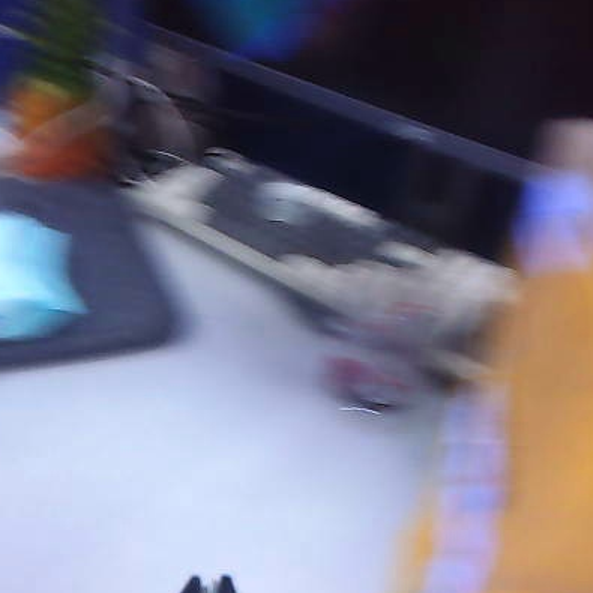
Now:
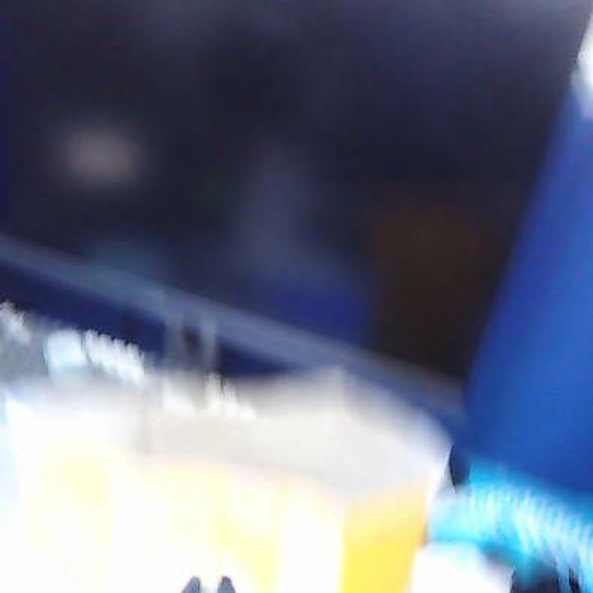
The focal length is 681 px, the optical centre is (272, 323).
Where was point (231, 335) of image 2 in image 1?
[508, 180]
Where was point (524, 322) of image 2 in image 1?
out of view
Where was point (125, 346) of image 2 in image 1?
[348, 199]
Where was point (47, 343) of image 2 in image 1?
[266, 183]
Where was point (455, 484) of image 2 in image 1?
out of view
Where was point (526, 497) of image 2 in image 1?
out of view
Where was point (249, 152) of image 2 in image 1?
out of view
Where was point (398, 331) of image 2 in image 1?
out of view
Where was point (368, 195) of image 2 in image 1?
out of view
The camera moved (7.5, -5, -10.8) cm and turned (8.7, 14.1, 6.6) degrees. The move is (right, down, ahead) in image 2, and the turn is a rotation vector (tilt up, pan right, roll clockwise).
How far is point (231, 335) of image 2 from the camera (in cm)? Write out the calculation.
Same point in image 1: (508, 180)
Lens distortion: small
Without the rotation = (508, 180) rotated by (-8.7, -14.1, -6.6) degrees = (318, 275)
Disparity in x = 318 - 231 = 87 px
Pixels from centre = 318 - 272 = 46 px
Depth = (focal length * move right - pixels from centre * move ahead) / disparity = (681 * 7.5 - 46 * (-10.8)) / 87 = (5107.5 - (-496.8)) / 87 = 5604.3 / 87 = 64.4 cm
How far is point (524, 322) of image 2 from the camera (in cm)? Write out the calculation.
Same point in image 1: out of view, so can't triangulate
Depth: about 66.8 cm
